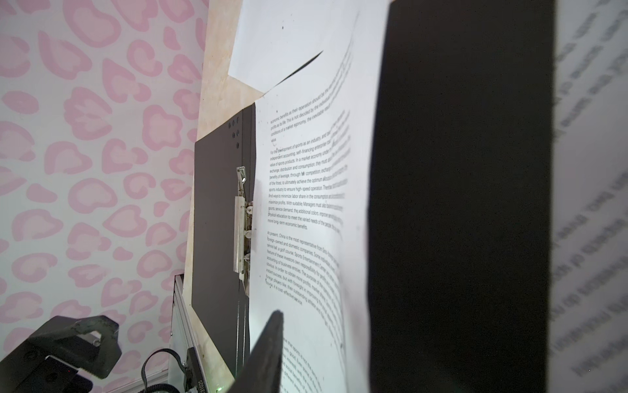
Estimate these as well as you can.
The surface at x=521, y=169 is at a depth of 78 millimetres.
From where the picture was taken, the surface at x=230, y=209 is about 285 millimetres away.
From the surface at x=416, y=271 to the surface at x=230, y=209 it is 239 millimetres.
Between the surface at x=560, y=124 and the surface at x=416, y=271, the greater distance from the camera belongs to the surface at x=416, y=271.
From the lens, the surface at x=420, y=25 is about 106 millimetres away.
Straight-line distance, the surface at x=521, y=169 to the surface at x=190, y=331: 557 millimetres.
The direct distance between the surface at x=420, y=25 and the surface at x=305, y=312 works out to 179 millimetres.
